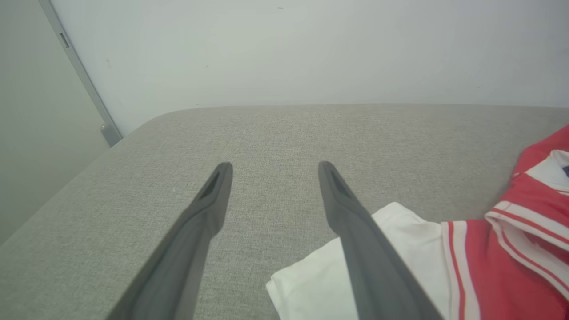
In the real scene, the spot at (x=220, y=81) and the pale wall @ (x=311, y=53) are separated by 26.0 cm, point to point.
In the real scene, the spot at (x=114, y=52) and the spot at (x=311, y=219) are separated by 73.0 cm, point to point.
In the real scene, the spot at (x=433, y=283) and the spot at (x=285, y=259) are separated by 11.1 cm, point to point.
